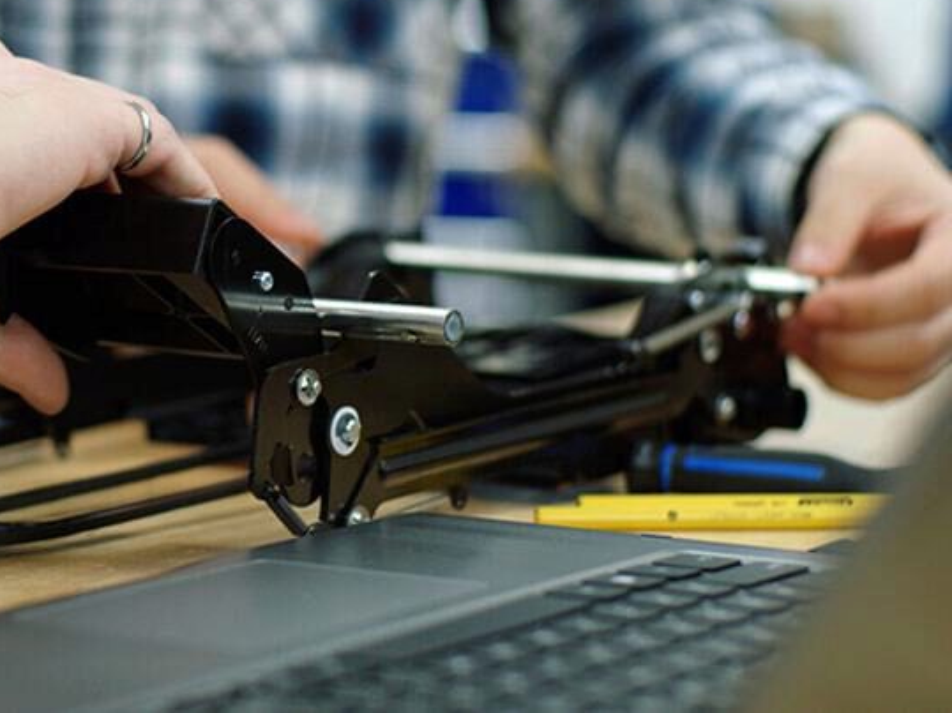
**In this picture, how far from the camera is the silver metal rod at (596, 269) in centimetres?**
Roughly 120 cm

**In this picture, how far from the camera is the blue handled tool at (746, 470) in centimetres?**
Roughly 103 cm

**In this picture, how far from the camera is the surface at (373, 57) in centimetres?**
Roughly 154 cm

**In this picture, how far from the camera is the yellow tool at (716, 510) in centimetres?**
Roughly 98 cm

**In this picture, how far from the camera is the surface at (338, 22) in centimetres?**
Roughly 152 cm

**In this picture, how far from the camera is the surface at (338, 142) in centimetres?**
Roughly 152 cm

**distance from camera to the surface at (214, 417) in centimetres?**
Roughly 115 cm

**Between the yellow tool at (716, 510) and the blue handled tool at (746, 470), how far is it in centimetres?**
Roughly 6 cm

